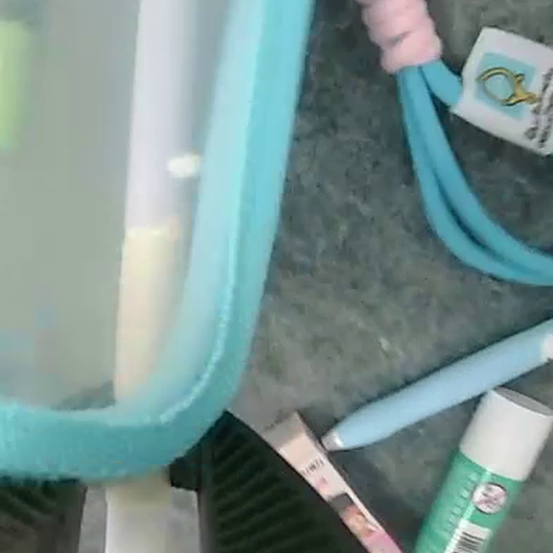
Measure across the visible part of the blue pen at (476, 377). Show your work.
Real size ≈ 1.2 cm
Edges: (467, 357), (484, 393)
Apparent size = √((484 - 467)² + (393 - 357)²) = 40 px
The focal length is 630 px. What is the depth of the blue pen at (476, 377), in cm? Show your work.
Distance = focal length × real size / apparent size = 630 × 1.2 / 40 = 18.9 cm
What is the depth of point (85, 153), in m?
0.187
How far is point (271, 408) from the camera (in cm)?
21.6
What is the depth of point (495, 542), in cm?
21.7
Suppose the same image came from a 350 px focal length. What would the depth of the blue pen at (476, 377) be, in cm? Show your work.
Distance = focal length × real size / apparent size = 350 × 1.2 / 40 = 10.5 cm
